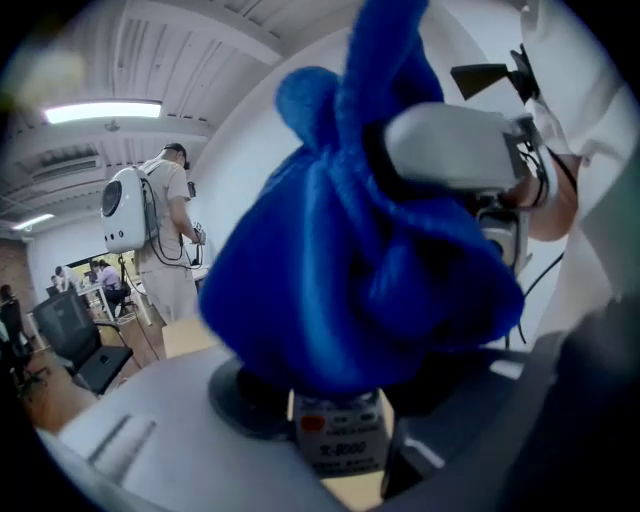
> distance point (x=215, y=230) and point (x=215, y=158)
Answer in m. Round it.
1.1
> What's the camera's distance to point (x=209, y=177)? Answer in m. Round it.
1.9
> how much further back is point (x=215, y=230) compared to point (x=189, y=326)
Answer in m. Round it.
1.6
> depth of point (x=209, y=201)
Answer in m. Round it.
2.0
